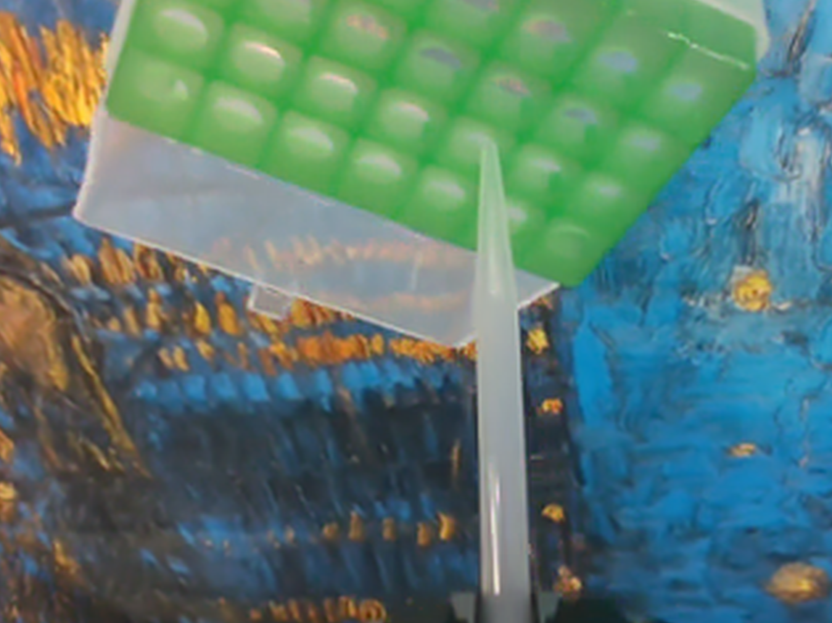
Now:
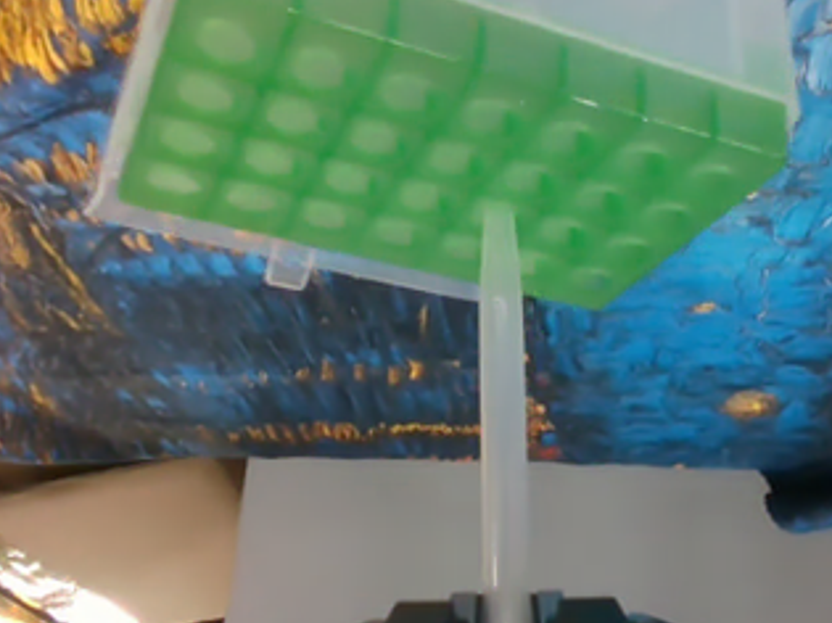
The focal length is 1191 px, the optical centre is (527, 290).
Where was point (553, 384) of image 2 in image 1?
[588, 549]
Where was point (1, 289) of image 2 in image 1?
[36, 416]
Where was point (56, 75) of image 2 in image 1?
hidden
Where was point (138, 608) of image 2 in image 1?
out of view
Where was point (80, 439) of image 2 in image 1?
[99, 615]
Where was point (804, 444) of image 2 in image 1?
out of view
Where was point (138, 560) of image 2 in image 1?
out of view
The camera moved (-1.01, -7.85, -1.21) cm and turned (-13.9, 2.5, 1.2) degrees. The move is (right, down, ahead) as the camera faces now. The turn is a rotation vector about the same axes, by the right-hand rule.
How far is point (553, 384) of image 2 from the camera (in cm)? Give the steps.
Same point in image 1: (588, 549)
Lens distortion: small
With the camera's turn undone = (588, 549) rotated by (13.9, -2.5, -1.2) degrees = (537, 255)
Parallax in y = 255 − 384 = -129 px
Pixels from centre = 255 − 290 = -35 px
Depth = (focal length × move down − pixels from centre × move ahead) ÷ parallax = (1191 × (-7.85) − (-35) × (-1.21)) ÷ (-129) = (-9349.35 − 42.35) ÷ (-129) = -9391.7 ÷ (-129) = 72.8 cm
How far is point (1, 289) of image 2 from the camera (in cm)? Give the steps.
Same point in image 1: (36, 416)
Lens distortion: small
With the camera's turn undone = (36, 416) rotated by (13.9, -2.5, -1.2) degrees = (-28, 136)
Parallax in y = 136 − 289 = -153 px
Pixels from centre = 136 − 290 = -154 px
Depth = (focal length × move down − pixels from centre × move ahead) ÷ parallax = (1191 × (-7.85) − (-154) × (-1.21)) ÷ (-153) = (-9349.35 − 186.34) ÷ (-153) = -9535.69 ÷ (-153) = 62.3 cm
